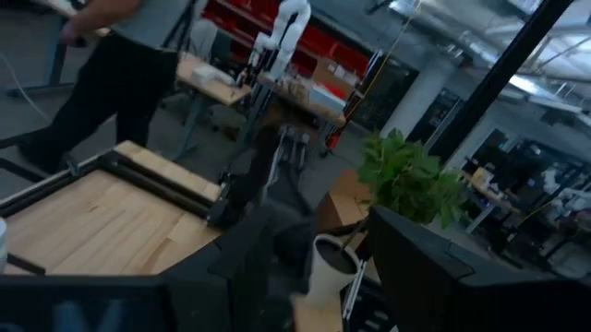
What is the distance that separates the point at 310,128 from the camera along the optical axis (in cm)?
274.7

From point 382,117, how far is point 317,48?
1752 mm

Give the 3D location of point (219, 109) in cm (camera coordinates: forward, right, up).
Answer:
(393.9, -103.0, 78.4)

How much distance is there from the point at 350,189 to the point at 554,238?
3849 mm

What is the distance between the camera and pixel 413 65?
488.6 centimetres

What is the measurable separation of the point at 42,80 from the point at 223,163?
161.2cm

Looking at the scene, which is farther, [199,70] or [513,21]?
[513,21]

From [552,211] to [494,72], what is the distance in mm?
5309

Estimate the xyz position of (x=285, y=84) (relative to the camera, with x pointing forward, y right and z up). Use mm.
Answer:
(2369, -93, 668)

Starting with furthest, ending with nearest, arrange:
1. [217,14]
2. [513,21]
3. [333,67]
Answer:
1. [217,14]
2. [513,21]
3. [333,67]

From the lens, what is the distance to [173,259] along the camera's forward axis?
25.46 inches

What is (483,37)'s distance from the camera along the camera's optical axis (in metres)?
4.19

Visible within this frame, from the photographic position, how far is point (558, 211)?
175.83 inches

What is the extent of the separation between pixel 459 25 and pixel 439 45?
58.4 cm

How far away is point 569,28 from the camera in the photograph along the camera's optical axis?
309.8 cm

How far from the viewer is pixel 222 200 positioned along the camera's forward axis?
0.86m

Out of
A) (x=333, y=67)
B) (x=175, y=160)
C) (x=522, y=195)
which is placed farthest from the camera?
(x=522, y=195)

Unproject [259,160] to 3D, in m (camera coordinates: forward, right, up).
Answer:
(0.552, -0.069, 0.014)

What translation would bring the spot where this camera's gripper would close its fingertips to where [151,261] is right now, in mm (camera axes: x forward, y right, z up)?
(506, -312, -173)

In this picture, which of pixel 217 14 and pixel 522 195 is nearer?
pixel 217 14

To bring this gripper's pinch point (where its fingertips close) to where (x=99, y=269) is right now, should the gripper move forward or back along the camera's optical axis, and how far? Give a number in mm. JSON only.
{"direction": "forward", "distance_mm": 435}

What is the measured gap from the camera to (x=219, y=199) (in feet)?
2.86

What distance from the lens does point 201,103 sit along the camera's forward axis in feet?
7.68

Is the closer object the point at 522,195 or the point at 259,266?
the point at 259,266

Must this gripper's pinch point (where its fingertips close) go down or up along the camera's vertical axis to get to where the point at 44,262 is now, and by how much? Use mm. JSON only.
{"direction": "down", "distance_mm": 142}

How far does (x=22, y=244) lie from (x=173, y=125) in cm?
271.5

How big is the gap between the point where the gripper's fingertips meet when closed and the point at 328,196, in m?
2.65
